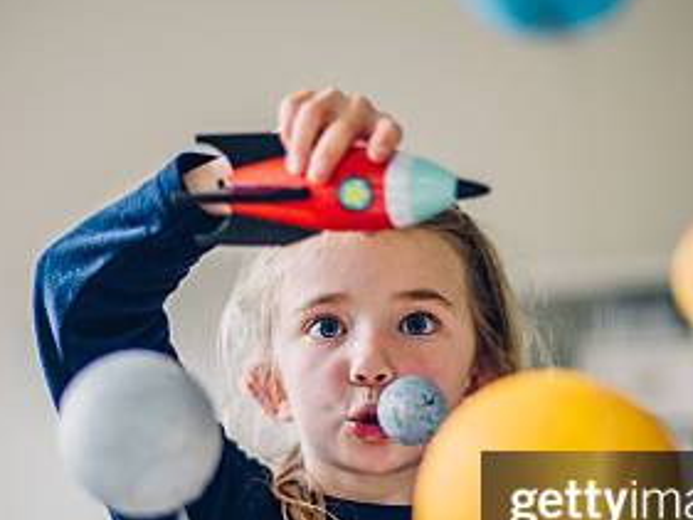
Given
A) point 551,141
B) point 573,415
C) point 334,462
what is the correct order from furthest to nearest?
point 551,141, point 334,462, point 573,415

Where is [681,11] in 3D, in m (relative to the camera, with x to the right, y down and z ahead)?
(0.45, -0.33, 1.89)

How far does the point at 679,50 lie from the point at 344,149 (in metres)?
1.40

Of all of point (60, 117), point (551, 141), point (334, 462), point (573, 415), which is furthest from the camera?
point (551, 141)

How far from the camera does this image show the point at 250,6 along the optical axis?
5.26 feet

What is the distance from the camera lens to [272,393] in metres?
0.82

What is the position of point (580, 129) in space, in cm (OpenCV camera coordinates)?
(32, -18, 191)

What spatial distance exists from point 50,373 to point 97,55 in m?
0.92

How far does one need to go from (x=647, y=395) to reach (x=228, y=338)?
105 cm

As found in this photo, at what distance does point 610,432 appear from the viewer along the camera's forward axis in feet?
1.85

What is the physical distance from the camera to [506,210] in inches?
72.8

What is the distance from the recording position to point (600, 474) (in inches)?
22.8

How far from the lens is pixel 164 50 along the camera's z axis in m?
1.59

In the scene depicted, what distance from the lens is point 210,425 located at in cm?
61

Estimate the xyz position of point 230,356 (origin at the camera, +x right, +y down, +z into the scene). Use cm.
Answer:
(-8, 6, 92)

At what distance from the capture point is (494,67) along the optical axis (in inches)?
70.7

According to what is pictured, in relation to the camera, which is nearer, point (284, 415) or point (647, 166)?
point (284, 415)

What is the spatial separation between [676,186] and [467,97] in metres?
0.37

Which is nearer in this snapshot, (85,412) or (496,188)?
(85,412)

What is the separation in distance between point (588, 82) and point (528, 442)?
1.41 m

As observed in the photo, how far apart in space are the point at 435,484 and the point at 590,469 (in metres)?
0.07

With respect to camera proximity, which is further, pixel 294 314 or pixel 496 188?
pixel 496 188

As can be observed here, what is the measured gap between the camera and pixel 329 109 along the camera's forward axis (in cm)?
61
